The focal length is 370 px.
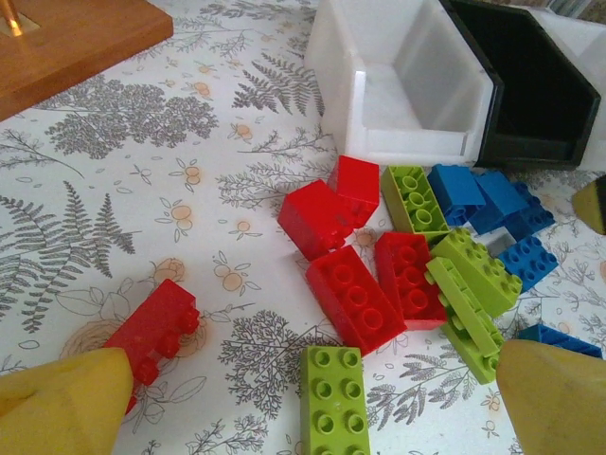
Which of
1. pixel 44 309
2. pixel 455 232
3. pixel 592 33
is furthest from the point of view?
pixel 592 33

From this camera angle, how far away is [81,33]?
0.296 m

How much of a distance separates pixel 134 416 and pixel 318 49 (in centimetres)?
31.3

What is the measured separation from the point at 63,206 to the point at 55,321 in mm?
76

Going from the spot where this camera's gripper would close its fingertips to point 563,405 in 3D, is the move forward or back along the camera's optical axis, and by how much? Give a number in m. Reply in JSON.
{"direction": "back", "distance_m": 0.023}

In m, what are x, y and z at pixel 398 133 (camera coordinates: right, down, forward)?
(0.072, -0.074, 0.287)

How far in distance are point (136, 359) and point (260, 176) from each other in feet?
0.521

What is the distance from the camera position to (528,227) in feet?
0.987

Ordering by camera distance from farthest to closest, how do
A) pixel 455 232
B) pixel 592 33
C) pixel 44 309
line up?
1. pixel 592 33
2. pixel 455 232
3. pixel 44 309

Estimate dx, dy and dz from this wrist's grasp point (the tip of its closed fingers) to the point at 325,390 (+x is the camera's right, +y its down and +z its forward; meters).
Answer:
(0.008, 0.051, 0.100)

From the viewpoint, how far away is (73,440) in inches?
2.91

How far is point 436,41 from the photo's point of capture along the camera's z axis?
13.29 inches

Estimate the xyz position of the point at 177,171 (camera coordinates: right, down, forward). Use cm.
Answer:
(-9.4, -4.2, 26.9)

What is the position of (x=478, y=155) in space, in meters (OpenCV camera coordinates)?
(0.148, -0.062, 0.314)

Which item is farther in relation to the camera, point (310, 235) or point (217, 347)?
point (310, 235)

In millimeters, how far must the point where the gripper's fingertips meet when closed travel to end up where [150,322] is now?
116

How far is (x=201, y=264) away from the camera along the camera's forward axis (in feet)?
0.771

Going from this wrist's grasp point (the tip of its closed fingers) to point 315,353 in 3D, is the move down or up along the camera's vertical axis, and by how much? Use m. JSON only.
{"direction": "down", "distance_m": 0.033}

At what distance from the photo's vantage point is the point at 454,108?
1.021ft

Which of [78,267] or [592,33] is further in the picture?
[592,33]

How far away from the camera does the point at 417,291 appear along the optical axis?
0.783 ft

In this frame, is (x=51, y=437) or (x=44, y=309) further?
(x=44, y=309)

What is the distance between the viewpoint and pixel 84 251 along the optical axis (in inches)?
8.71

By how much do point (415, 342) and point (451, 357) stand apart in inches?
1.03

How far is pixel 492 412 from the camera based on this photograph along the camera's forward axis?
0.230m

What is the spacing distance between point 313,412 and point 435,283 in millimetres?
114

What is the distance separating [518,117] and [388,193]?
0.215m
